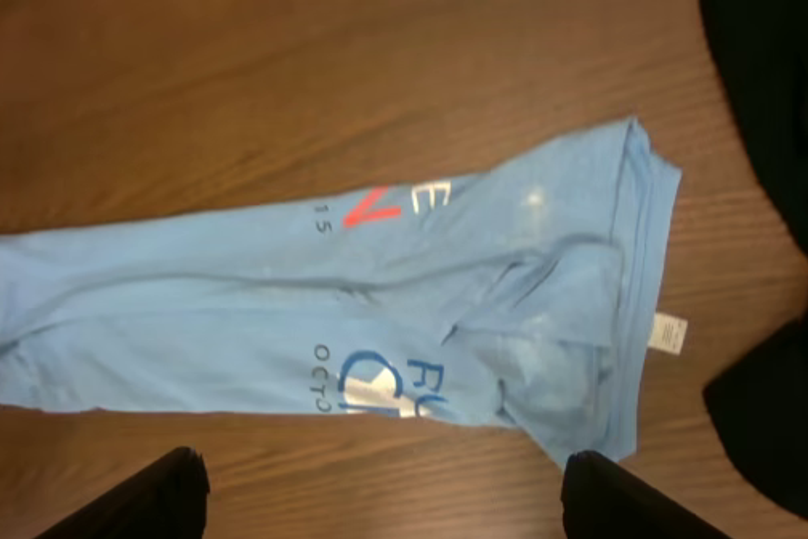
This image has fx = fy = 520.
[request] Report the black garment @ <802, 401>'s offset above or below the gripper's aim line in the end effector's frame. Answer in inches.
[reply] down by 5.7 in
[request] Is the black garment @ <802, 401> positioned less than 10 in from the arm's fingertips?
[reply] no
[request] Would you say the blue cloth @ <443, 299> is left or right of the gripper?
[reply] right
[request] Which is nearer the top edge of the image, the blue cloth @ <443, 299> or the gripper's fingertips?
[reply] the blue cloth @ <443, 299>
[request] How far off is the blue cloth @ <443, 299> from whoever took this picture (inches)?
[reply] ~17.5 in
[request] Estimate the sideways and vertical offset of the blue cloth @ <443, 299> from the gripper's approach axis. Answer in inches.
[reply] right by 1.9 in, down by 4.8 in
